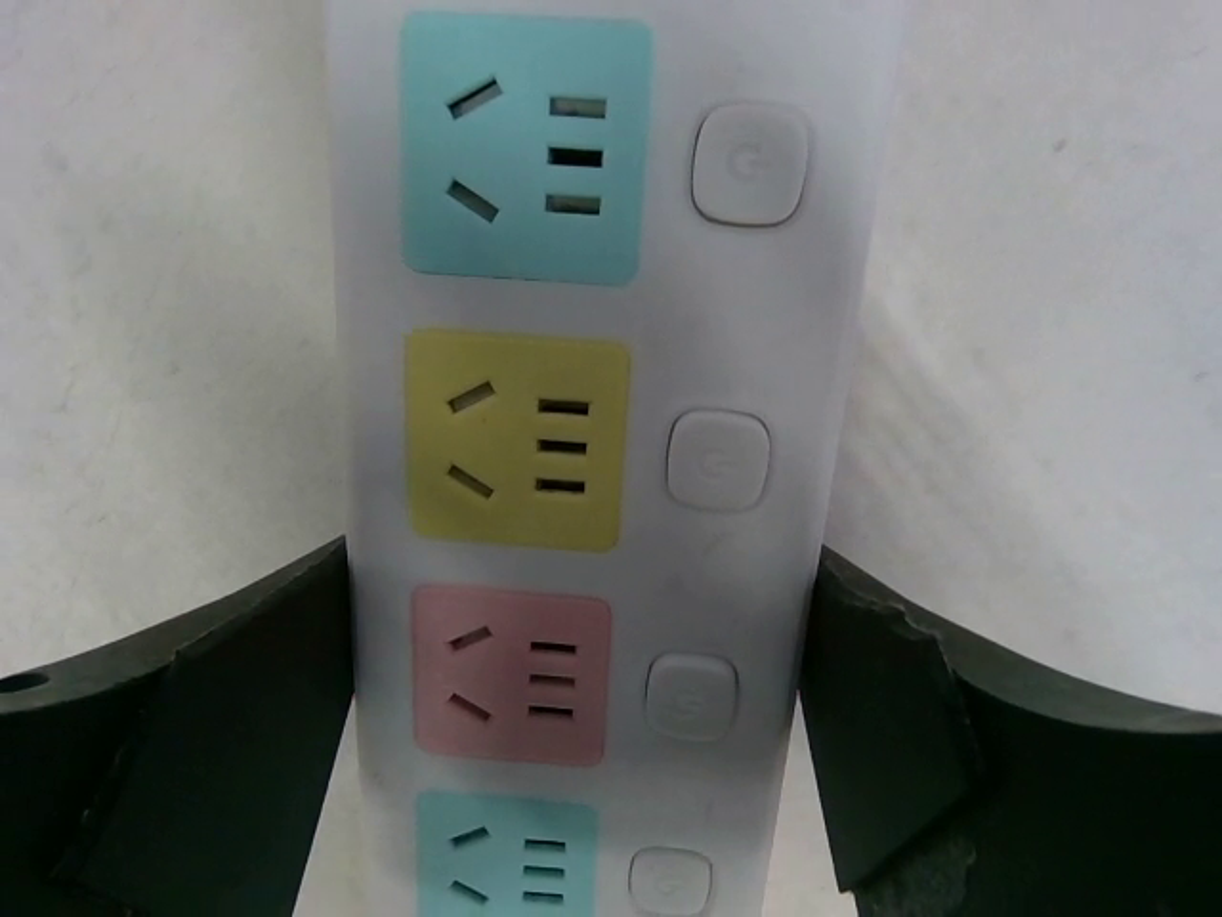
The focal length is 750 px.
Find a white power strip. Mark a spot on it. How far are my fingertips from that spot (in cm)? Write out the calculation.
Where the fingertips would meet: pixel (579, 553), depth ≈ 14.9 cm
White power strip: pixel (604, 201), depth ≈ 9.7 cm
Forward = object depth − fingertip depth = 9.7 − 14.9 = -5.2 cm
Right of the fingertips ≈ 0.5 cm
Down from the fingertips ≈ -5.1 cm
Total distance = √(forward² + right² + down²) = √((-5.2)² + 0.5² + (-5.1)²) = 7.3 cm
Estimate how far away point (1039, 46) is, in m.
0.121
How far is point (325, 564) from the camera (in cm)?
12.4
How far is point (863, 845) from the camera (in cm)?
10.3
